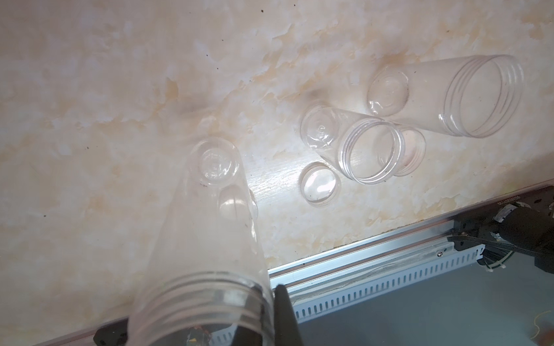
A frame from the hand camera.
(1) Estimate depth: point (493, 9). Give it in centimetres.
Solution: 28.6 centimetres.
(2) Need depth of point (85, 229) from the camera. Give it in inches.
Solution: 10.6 inches.
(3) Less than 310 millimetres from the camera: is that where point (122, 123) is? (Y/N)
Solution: Y.
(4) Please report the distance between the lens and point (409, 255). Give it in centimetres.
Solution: 40.4 centimetres.
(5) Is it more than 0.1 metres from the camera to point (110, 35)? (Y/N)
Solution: Y.
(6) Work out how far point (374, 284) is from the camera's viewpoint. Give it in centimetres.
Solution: 41.1 centimetres.
